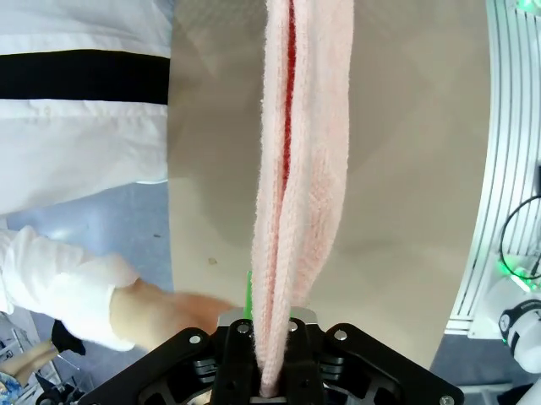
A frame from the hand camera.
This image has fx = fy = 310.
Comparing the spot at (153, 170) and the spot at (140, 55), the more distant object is the spot at (153, 170).
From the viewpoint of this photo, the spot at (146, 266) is one thousand seven hundred eighty-seven millimetres away.
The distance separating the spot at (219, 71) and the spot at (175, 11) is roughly one hundred seventy-eight millimetres.
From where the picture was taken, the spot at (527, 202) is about five hundred thirty-seven millimetres away.
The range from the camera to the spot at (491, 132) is five hundred thirty-three millimetres.
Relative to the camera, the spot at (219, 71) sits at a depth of five hundred twenty-one millimetres.
